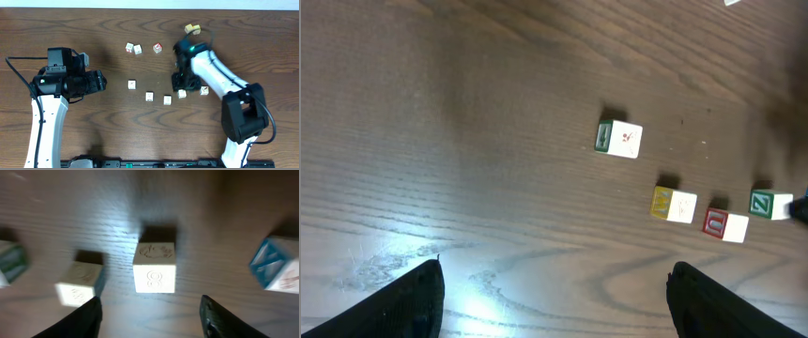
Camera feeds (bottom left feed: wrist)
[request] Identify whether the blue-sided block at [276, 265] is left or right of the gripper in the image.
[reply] Right.
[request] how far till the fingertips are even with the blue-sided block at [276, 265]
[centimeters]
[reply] 2.1 cm.
